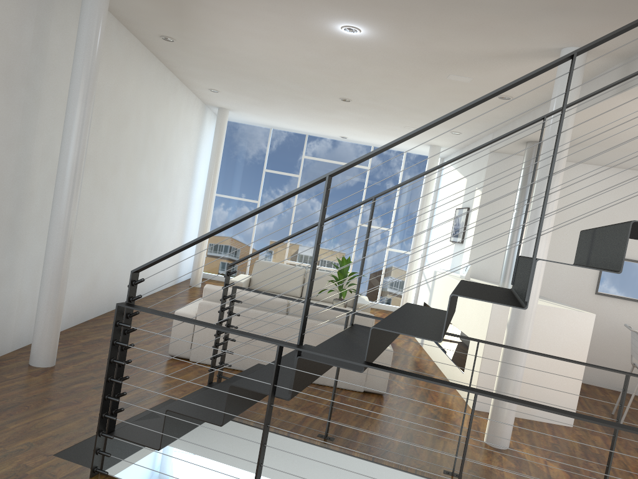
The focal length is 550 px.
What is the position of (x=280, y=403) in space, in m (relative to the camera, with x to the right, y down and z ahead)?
(-0.24, 0.93, 3.45)

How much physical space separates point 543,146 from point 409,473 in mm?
2014

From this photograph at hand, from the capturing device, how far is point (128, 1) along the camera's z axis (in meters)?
3.76

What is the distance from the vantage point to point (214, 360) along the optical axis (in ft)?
10.2

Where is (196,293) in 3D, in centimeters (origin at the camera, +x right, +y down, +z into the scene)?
(-154, 50, 694)

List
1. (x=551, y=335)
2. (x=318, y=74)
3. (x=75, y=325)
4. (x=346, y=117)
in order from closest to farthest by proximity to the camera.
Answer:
1. (x=551, y=335)
2. (x=75, y=325)
3. (x=318, y=74)
4. (x=346, y=117)

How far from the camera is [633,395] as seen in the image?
13.7 ft

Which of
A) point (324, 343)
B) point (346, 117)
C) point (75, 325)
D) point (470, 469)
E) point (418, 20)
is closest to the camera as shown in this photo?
point (324, 343)

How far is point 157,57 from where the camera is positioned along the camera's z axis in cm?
518

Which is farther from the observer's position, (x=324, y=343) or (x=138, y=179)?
(x=138, y=179)

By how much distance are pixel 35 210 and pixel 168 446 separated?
498cm

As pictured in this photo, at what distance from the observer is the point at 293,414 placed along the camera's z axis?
330 cm

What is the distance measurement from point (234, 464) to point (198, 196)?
17.2 ft

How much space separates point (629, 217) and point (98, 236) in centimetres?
502

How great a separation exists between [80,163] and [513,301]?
102 inches

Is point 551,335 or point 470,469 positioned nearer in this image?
point 470,469

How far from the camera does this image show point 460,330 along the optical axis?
4.70m

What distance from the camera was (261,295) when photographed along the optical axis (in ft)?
13.2

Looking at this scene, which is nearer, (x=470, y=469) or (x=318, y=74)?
(x=470, y=469)

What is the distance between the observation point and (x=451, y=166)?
764cm

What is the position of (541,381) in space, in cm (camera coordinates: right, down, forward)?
(162, 93, 402)

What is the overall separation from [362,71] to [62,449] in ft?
11.2

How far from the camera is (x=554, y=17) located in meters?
2.85
